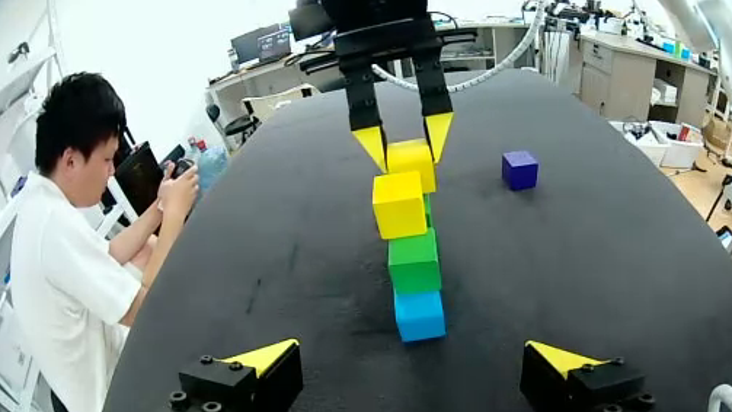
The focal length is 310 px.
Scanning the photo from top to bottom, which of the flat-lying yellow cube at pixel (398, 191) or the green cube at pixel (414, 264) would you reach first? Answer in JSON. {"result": "the flat-lying yellow cube"}
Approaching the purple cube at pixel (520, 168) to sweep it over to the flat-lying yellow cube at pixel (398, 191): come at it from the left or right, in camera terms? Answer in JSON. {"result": "right"}
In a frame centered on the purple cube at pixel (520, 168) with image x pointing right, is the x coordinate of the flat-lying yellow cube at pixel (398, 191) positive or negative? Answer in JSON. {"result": "negative"}
